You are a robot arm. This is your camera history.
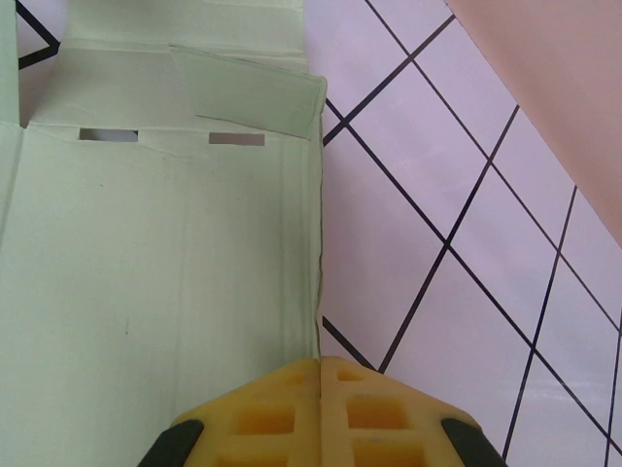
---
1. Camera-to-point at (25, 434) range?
About 111 millimetres.
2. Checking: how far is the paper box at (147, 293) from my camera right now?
About 132 millimetres.
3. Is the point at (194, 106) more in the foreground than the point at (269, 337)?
No.
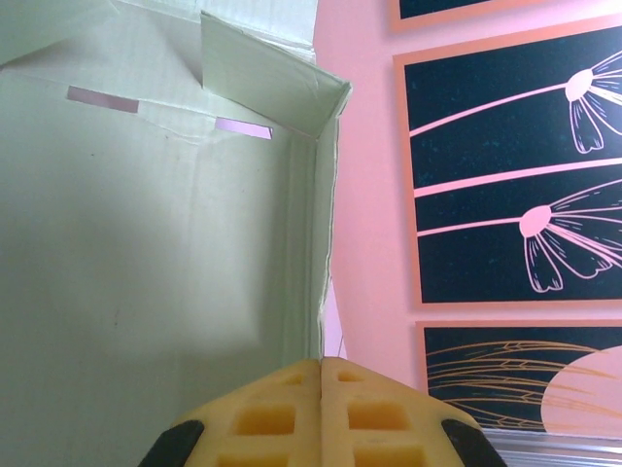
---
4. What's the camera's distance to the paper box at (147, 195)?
About 134 millimetres.
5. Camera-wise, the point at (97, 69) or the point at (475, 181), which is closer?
The point at (97, 69).
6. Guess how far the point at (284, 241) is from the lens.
About 141 millimetres.
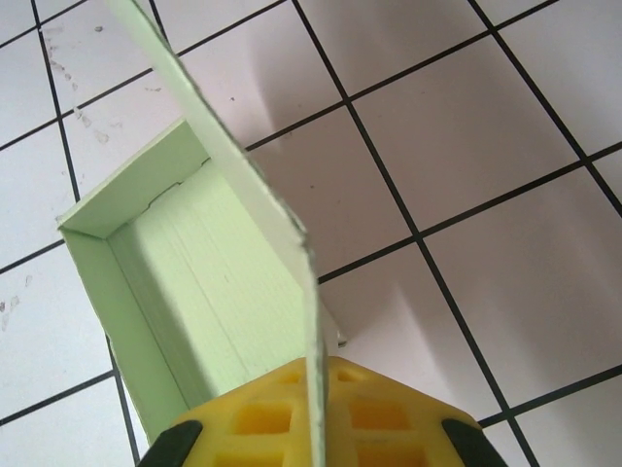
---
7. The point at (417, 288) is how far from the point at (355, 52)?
About 161 millimetres.
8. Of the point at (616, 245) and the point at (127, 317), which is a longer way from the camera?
The point at (127, 317).
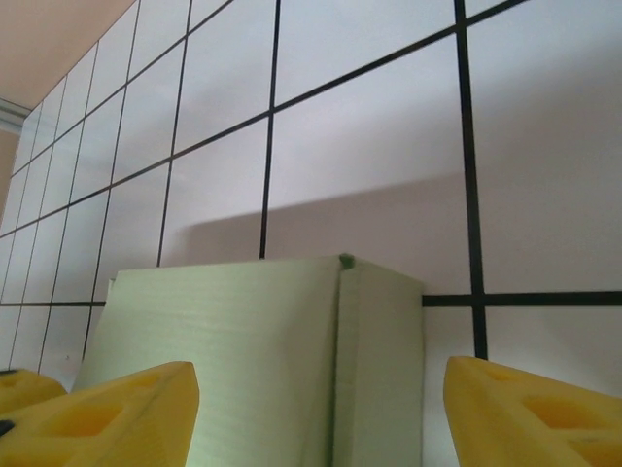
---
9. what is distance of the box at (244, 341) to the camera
About 119 millimetres.
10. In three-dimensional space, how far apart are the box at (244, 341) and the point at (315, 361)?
About 29 millimetres.
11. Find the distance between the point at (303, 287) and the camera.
About 110 millimetres.
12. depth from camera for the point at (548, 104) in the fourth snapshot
About 116 millimetres.
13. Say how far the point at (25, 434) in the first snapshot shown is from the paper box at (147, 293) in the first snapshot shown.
About 51 millimetres.
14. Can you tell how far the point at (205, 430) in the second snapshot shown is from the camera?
About 61 millimetres.
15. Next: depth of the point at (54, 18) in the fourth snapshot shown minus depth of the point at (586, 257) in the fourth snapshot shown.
About 357 millimetres.
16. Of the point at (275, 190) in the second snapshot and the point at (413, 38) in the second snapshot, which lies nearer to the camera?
The point at (275, 190) in the second snapshot.
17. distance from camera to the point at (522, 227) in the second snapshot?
About 454 millimetres.
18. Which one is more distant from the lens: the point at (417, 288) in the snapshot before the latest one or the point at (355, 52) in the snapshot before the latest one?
The point at (355, 52) in the snapshot before the latest one.
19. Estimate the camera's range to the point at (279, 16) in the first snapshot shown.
About 166 millimetres.
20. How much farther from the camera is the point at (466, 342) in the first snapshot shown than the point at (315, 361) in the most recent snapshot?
130 millimetres.
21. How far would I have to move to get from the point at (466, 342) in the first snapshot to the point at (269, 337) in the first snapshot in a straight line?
About 146 millimetres.
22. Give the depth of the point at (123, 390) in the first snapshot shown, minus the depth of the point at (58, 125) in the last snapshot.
-356 millimetres.
